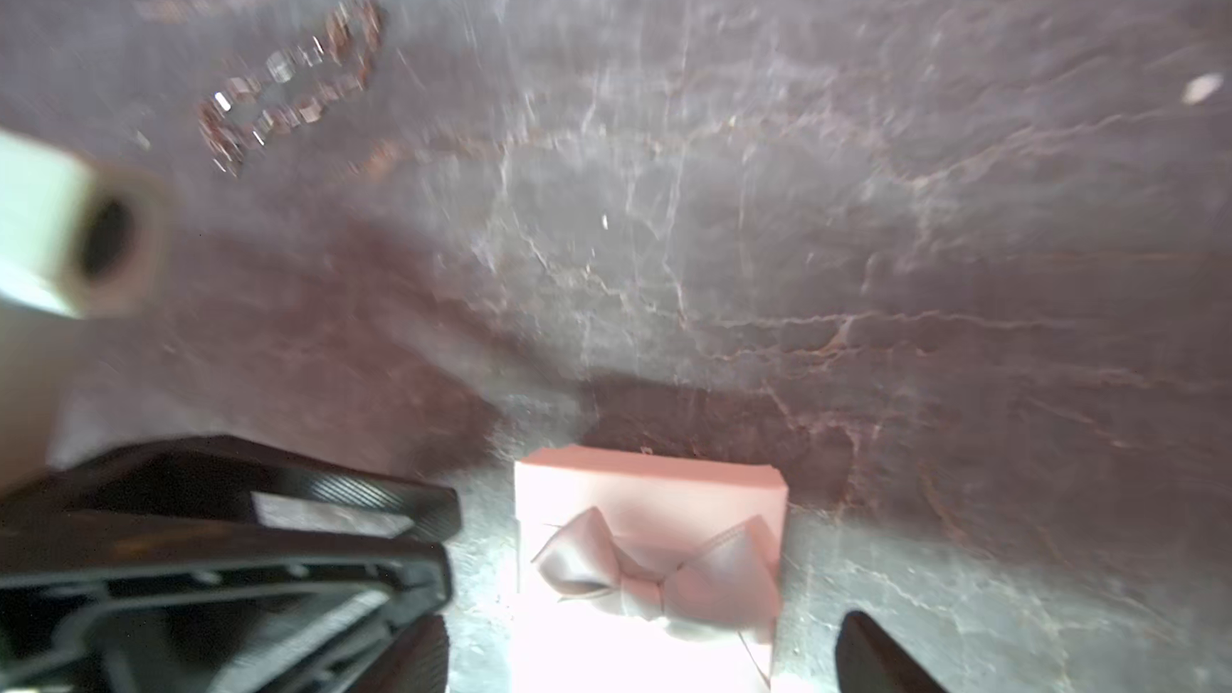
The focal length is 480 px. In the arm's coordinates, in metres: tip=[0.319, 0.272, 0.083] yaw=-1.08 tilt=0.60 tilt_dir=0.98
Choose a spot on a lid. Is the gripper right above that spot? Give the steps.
Lid: pixel (648, 680)
Spot straight below the gripper: (670, 594)
Offset right in the image ≈ -0.007 m
Offset up in the image ≈ -0.022 m
Image right, in the arm's axes = (cos(yaw), sin(yaw)) = (cos(-1.08), sin(-1.08)) = (0.471, -0.882)
Image up, in the arm's axes = (-sin(yaw), cos(yaw)) = (0.882, 0.471)
Move = offset right · image right + offset up · image up = -0.007 · (0.471, -0.882) + (-0.022) · (0.882, 0.471) = (-0.023, -0.004) m
Target = tip + move = (0.319, 0.272) + (-0.023, -0.004) = (0.296, 0.268) m
Distance to move = √((-0.023)² + (-0.004)²) = 0.023 m
Lined up (within 0.02 m)? 0.023 ≥ 0.02, so no
